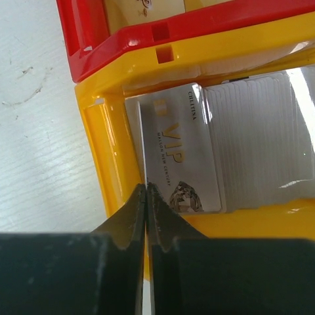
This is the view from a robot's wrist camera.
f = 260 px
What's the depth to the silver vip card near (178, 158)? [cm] about 17.8 centimetres
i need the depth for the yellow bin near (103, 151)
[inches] about 6.2 inches
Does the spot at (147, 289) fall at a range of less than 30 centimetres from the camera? yes
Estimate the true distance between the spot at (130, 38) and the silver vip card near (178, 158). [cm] about 8.9 centimetres
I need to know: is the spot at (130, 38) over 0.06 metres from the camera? yes
